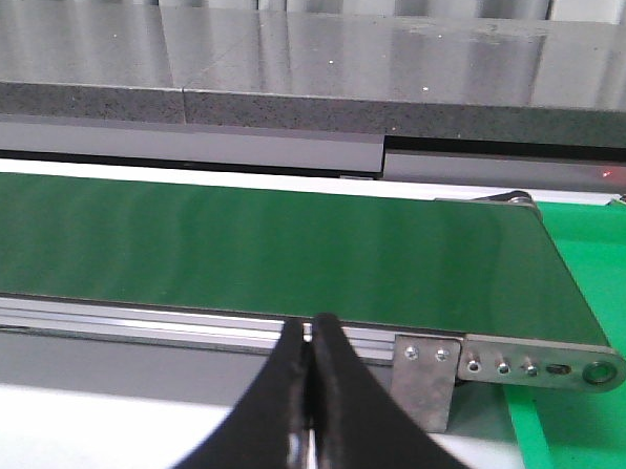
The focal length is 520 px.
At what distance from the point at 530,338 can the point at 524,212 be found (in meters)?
0.143

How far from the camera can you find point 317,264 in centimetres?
32.2

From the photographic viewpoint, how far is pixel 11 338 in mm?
354

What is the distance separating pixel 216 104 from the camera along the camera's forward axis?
55.0 centimetres

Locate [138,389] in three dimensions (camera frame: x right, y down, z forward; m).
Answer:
(-0.109, 0.096, 0.326)

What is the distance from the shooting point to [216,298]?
0.958 feet

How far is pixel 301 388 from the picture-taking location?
0.277 ft

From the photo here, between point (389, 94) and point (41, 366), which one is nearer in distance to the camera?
point (41, 366)

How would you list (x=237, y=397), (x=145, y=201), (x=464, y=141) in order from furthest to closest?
(x=464, y=141)
(x=145, y=201)
(x=237, y=397)

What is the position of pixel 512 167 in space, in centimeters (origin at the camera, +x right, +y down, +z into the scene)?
(22.2, -7.5, 58.0)

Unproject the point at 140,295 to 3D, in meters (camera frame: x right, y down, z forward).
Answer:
(-0.097, 0.034, 0.293)

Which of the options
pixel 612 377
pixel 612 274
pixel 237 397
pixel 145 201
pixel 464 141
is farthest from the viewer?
pixel 464 141

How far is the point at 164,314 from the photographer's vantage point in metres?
0.284

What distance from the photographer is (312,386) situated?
0.299 ft

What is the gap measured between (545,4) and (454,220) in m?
0.883

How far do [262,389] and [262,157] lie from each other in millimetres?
523

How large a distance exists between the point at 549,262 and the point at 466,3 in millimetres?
858

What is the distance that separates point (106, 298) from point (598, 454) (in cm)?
28.4

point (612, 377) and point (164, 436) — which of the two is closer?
point (612, 377)

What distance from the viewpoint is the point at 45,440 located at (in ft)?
0.966

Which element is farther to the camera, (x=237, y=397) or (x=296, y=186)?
(x=296, y=186)

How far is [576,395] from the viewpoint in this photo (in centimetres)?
32.7

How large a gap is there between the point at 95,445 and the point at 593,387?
0.269 metres
